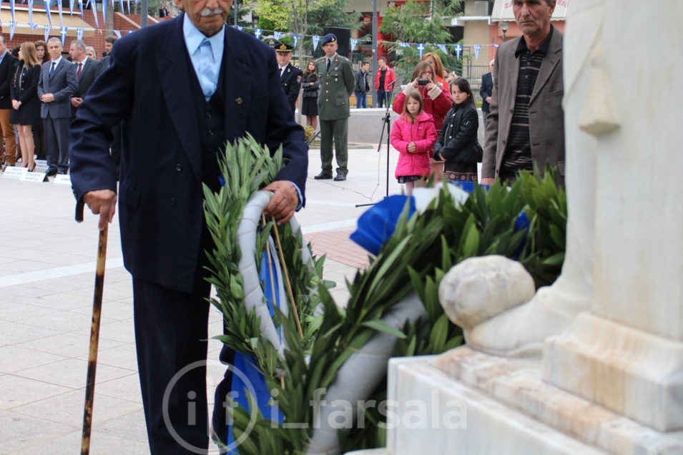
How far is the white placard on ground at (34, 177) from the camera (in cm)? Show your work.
Edge pixels: (21, 176), (45, 178)
True size ≈ 36.5 cm
Apparent size = √((45 - 21)² + (178 - 176)²) = 24 px
Focal length ≈ 970 px
Depth = focal length · true size / apparent size = 970 · 36.5 / 24 = 1475.2 cm
